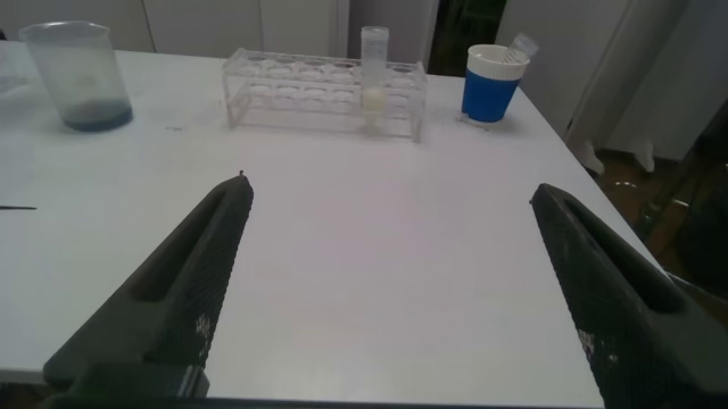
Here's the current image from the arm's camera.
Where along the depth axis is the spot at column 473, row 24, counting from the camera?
The spot at column 473, row 24 is at a depth of 2382mm.
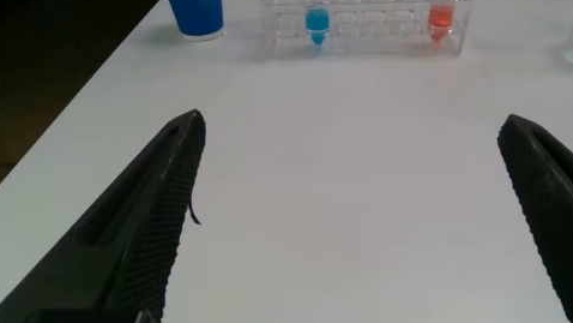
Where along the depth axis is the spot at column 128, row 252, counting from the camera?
The spot at column 128, row 252 is at a depth of 78mm.
